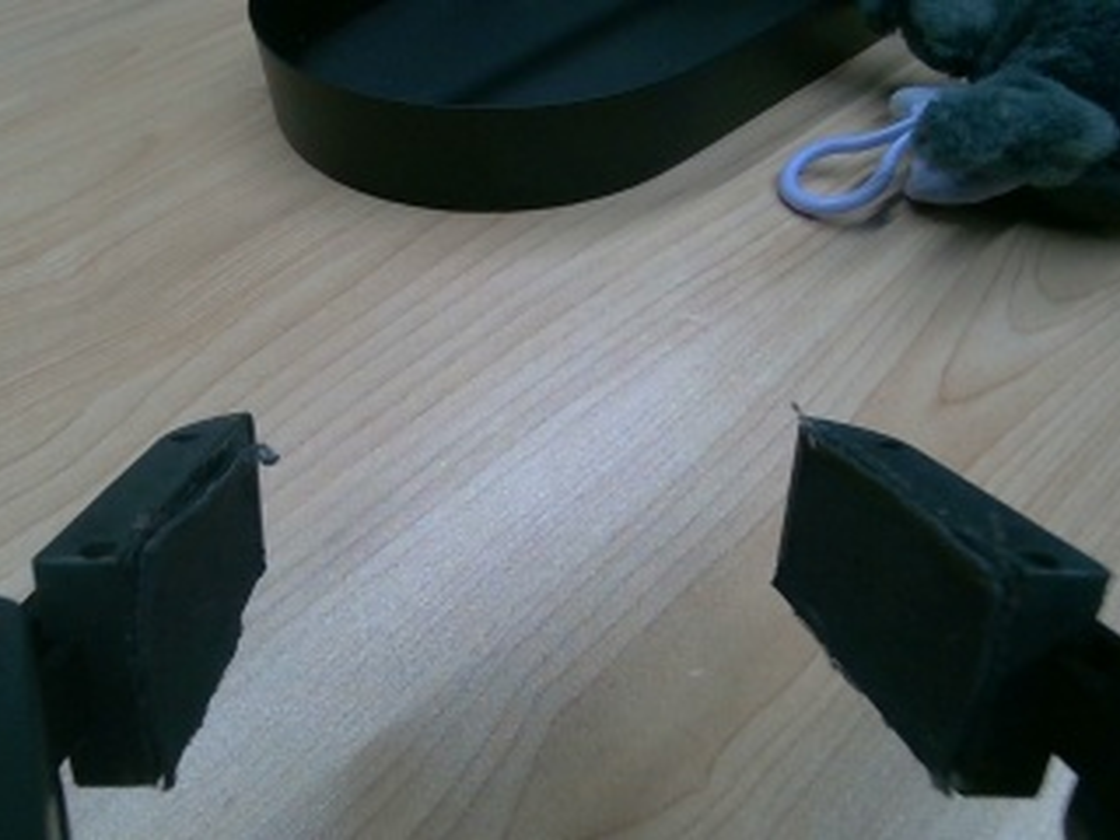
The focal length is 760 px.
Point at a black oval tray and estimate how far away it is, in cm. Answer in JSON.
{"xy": [477, 141], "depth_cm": 19.4}
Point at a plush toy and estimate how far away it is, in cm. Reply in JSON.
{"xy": [1058, 124], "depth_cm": 15.9}
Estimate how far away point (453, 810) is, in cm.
11.8
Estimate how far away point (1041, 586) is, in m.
0.063
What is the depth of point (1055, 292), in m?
0.178
